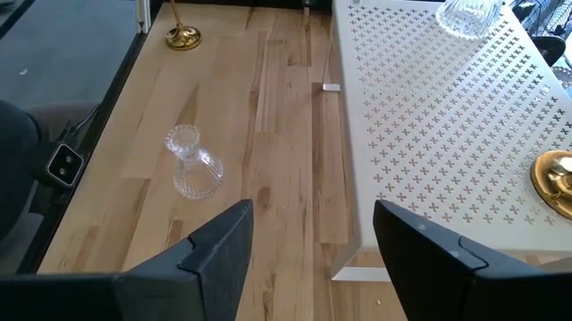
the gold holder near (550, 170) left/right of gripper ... Right
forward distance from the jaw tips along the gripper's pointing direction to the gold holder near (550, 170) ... 12.3 centimeters
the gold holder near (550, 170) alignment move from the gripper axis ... Right 20.4 centimeters, down 3.6 centimeters
